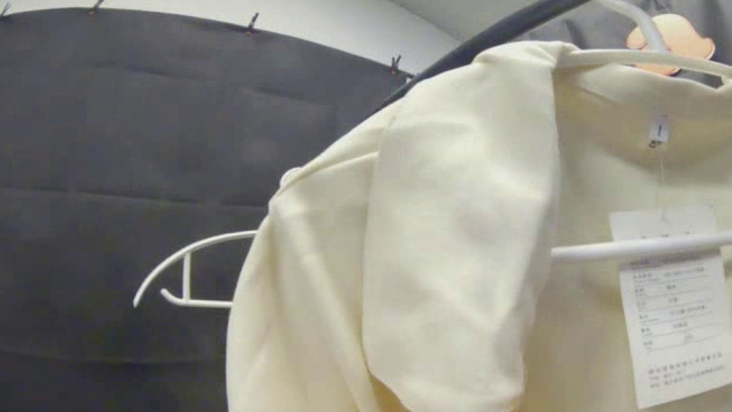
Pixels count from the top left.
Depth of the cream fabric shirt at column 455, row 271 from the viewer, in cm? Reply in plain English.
Looking through the camera, the cream fabric shirt at column 455, row 271 is about 10.3 cm away.
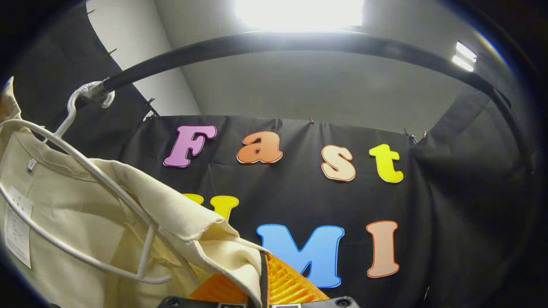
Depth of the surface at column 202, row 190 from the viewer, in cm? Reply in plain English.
Looking through the camera, the surface at column 202, row 190 is about 77.9 cm away.
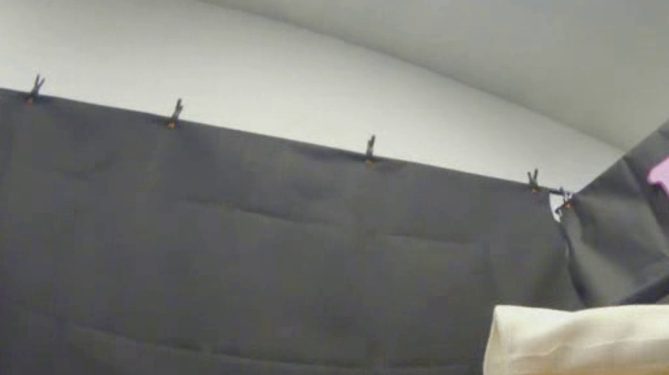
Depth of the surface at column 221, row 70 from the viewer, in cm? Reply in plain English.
Looking through the camera, the surface at column 221, row 70 is about 151.8 cm away.
